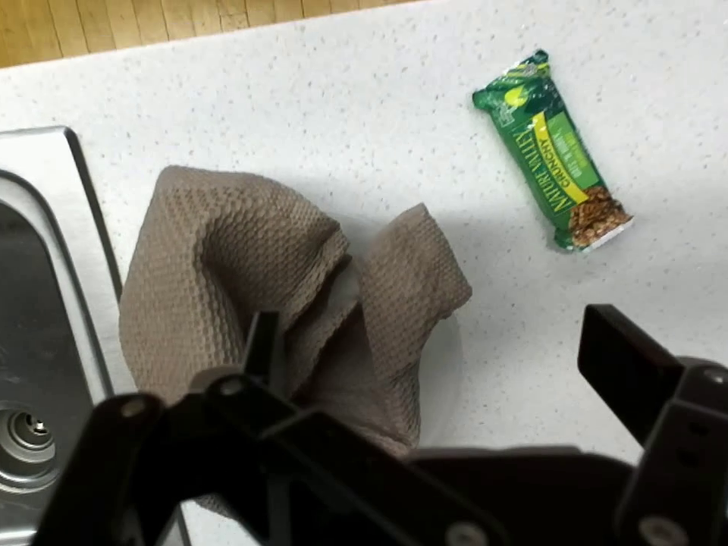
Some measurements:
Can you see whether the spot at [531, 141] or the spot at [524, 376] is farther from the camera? spot at [524, 376]
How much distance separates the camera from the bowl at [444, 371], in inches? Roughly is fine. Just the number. 17
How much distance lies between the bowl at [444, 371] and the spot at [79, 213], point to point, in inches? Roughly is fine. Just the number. 12
